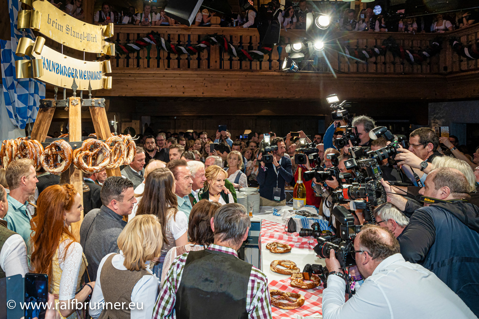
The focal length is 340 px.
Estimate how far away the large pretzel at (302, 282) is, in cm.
238.1
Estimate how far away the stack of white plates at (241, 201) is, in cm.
381.8
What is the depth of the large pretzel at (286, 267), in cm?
262.1
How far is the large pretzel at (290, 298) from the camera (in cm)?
216.0
